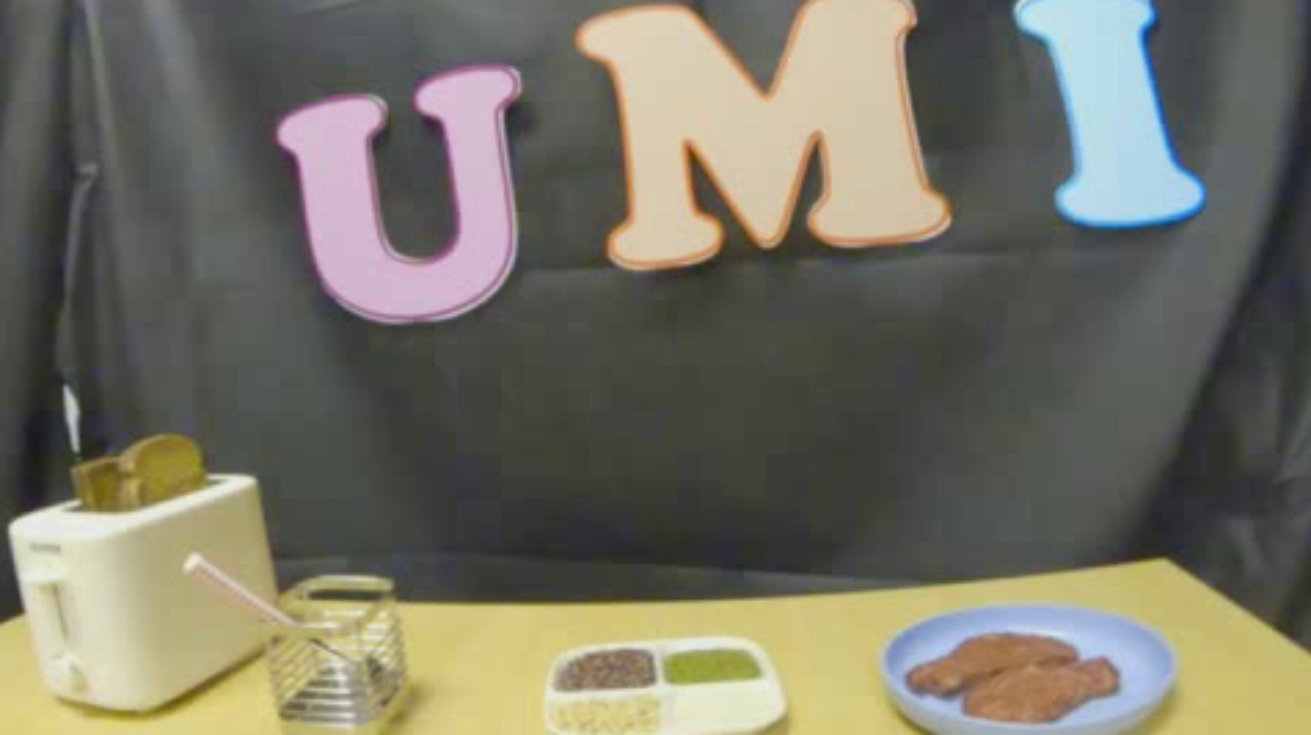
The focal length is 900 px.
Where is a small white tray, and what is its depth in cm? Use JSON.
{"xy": [711, 714], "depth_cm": 51.5}
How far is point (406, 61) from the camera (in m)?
0.959
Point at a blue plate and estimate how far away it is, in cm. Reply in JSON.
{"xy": [1114, 640], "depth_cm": 50.4}
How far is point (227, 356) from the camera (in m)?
1.084
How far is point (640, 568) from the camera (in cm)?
94.1
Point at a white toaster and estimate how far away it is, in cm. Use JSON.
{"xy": [136, 631], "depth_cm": 57.3}
